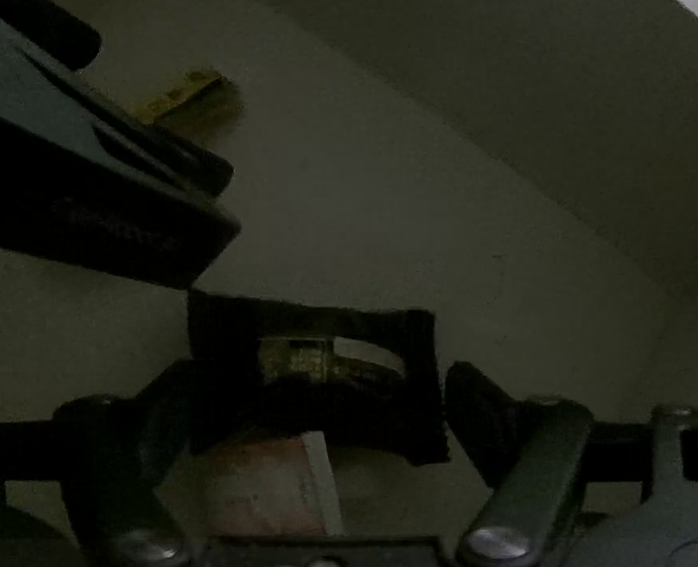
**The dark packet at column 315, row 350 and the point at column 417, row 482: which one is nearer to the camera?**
The dark packet at column 315, row 350 is nearer the lens.

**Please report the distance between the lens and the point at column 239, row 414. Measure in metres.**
The point at column 239, row 414 sits about 0.149 metres away.

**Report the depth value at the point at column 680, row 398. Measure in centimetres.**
The camera is 15.0 centimetres from the point at column 680, row 398.

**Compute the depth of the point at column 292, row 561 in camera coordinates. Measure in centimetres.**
Somewhere near 5.7 centimetres.

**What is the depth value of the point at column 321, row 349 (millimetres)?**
146 millimetres or so.

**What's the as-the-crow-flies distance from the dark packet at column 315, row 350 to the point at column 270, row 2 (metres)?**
That's roughly 0.164 metres.

